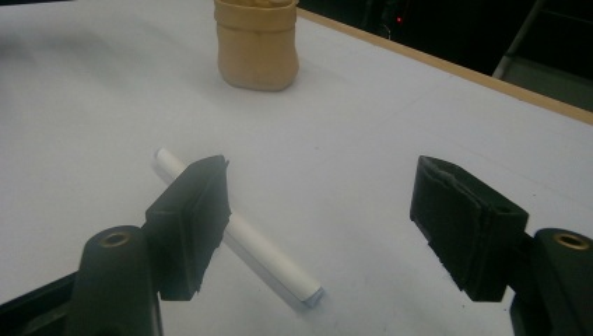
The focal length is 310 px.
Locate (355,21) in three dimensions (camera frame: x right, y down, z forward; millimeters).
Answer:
(308, -750, 1556)

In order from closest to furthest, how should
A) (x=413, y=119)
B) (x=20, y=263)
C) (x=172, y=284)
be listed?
(x=172, y=284) < (x=20, y=263) < (x=413, y=119)

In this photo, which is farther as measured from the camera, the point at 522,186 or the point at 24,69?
the point at 24,69

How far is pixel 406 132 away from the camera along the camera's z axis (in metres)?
0.28

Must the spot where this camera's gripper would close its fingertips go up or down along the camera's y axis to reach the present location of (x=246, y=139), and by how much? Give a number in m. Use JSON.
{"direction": "up", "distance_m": 0.030}

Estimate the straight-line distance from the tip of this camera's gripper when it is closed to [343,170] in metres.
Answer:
0.12

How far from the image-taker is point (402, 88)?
1.124ft

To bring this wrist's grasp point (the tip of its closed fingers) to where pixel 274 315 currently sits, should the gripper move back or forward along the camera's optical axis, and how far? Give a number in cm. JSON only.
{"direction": "forward", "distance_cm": 3.2}

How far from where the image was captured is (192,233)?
0.232ft

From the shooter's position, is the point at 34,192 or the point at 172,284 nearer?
the point at 172,284

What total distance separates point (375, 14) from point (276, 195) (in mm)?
1878

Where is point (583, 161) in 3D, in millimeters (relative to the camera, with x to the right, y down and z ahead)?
(254, -5, 266)

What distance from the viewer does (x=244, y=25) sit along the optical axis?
267 mm

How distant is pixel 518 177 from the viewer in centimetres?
24.2

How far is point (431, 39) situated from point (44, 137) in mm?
1871

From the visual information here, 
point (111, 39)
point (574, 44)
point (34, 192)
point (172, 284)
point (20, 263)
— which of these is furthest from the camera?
point (574, 44)

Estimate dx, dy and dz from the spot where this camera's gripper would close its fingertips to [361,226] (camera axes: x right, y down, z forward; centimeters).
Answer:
(3.2, 3.0, 7.8)

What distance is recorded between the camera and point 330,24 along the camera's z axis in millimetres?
552

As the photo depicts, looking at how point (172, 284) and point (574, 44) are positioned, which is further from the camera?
point (574, 44)

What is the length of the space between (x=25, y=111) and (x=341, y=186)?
26.4cm

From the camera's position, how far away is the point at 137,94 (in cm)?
28.4

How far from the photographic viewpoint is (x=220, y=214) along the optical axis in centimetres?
9.1

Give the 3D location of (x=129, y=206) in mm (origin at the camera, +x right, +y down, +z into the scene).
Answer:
(-102, 24, 185)

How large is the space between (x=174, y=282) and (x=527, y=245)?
0.08 meters

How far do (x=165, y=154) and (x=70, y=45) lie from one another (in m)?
0.26

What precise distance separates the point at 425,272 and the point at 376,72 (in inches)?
10.51

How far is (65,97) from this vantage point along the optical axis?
269 mm
